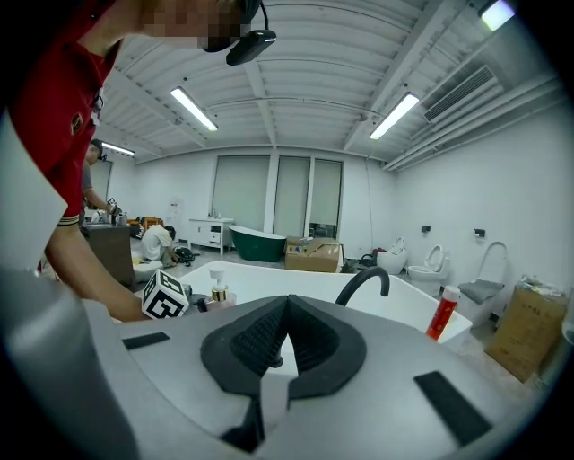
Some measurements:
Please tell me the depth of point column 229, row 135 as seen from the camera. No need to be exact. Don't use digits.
two hundred eighty-five centimetres

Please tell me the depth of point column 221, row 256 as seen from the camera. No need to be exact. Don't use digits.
two hundred ninety-one centimetres

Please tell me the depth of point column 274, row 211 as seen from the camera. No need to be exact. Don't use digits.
three hundred forty-two centimetres

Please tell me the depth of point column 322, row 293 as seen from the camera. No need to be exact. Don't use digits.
eighty-nine centimetres

